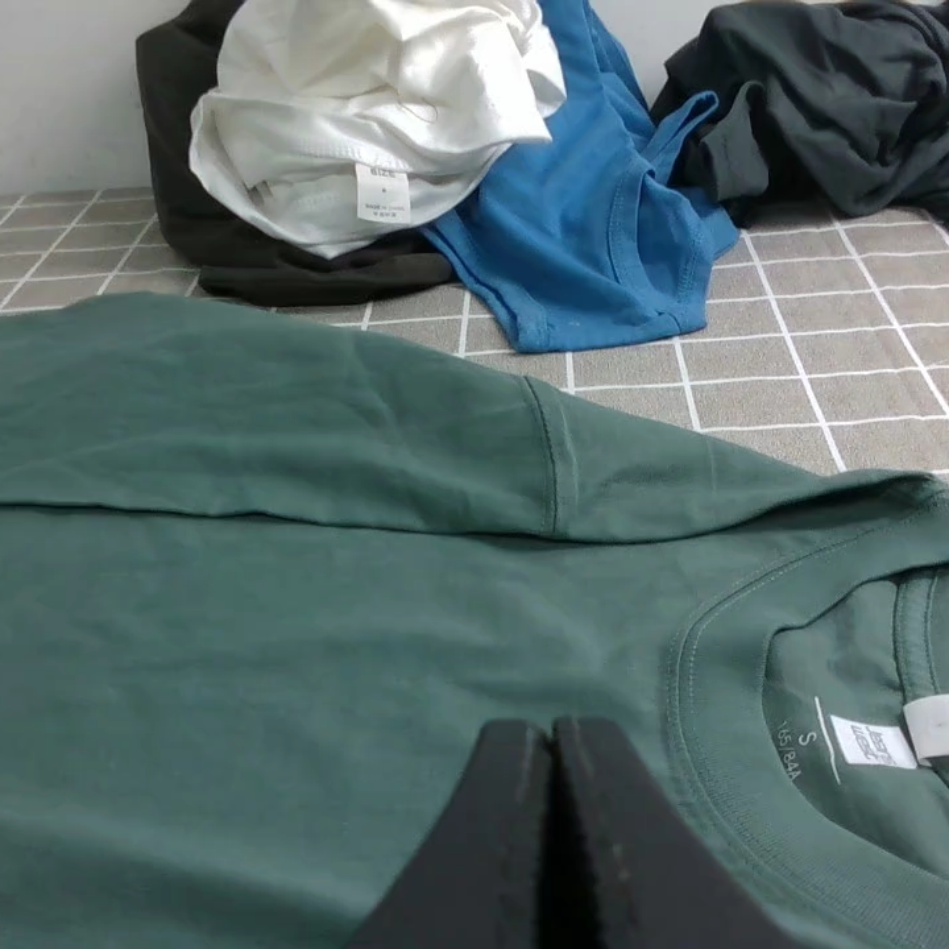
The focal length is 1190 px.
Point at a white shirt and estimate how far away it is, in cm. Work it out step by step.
Position in the image: (385, 83)
Opposite edges: (193, 128), (546, 128)
Apparent size = 546 - 193 = 353 px
Physical size ≈ 17.7 cm
Distance = focal length · physical size / apparent size = 1190 · 17.7 / 353 = 59.7 cm
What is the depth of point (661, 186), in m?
0.578
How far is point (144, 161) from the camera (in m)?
0.765
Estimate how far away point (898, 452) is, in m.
0.442
